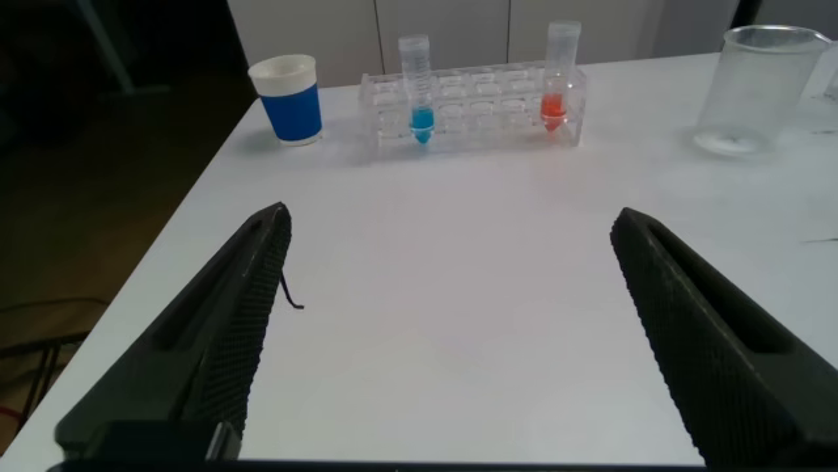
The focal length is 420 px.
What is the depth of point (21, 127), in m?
2.40
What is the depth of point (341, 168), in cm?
47.5
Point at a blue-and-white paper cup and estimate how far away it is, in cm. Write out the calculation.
Pixel: (283, 76)
Endpoints: (281, 57), (290, 144)
Span in pixels = √((290 − 281)² + (144 − 57)²) = 87 px
Physical span ≈ 10.5 cm
Depth = focal length × physical span / span in pixels = 420 × 10.5 / 87 = 50.7 cm
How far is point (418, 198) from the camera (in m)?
0.42
